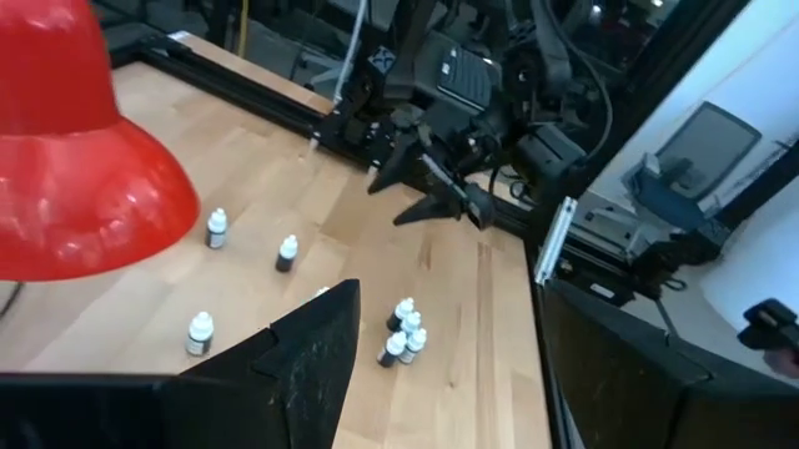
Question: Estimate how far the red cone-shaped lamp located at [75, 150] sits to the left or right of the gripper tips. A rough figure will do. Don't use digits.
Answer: seventeen centimetres to the left

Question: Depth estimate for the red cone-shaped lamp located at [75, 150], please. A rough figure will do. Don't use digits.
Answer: twenty centimetres

